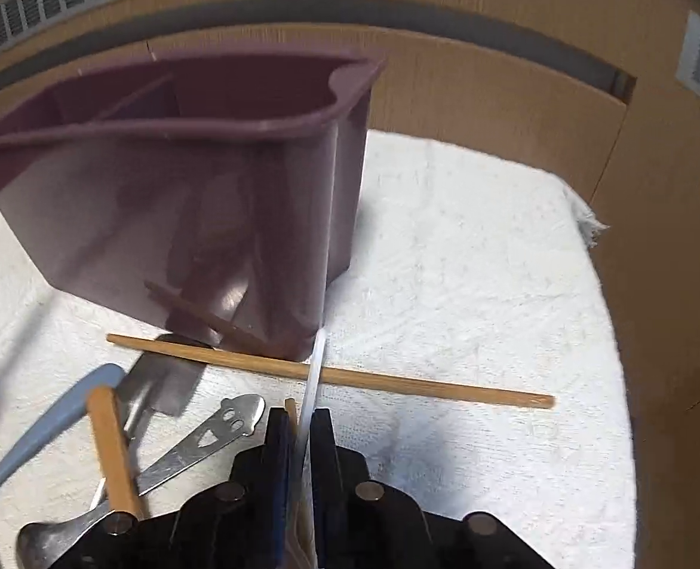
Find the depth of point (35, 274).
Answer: 172 millimeters.
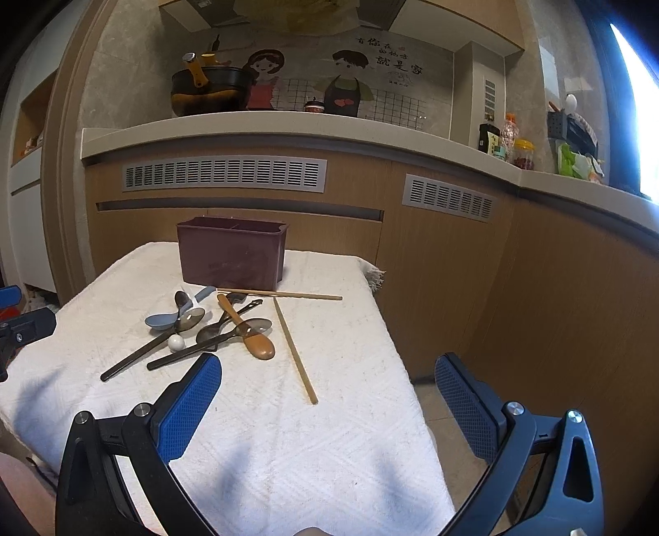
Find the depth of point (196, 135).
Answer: 472 millimeters.
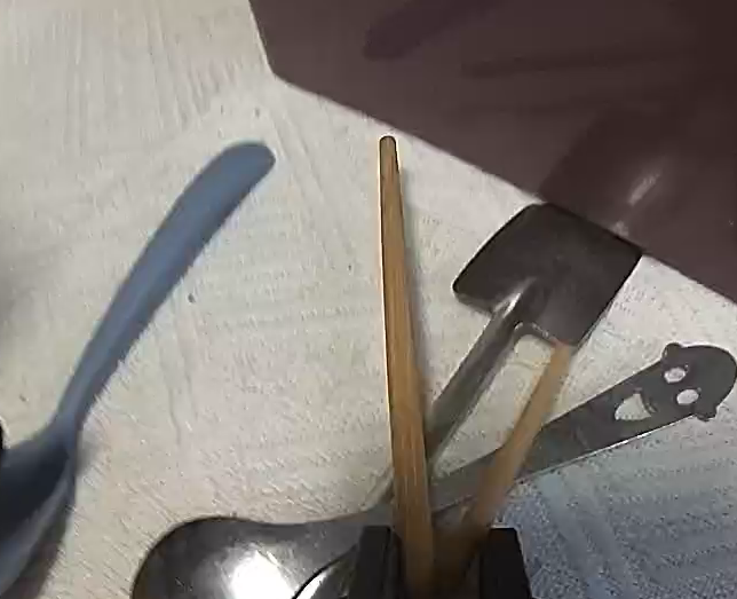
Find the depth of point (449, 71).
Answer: 156 millimeters.
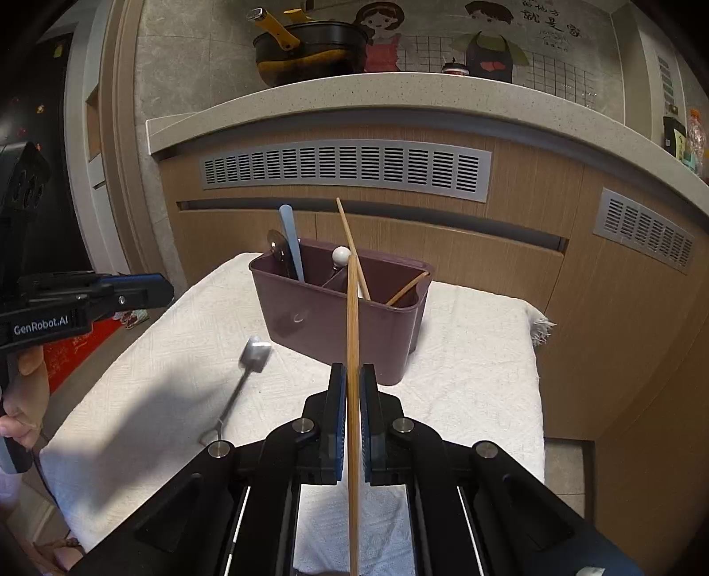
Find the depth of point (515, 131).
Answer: 277 millimeters.
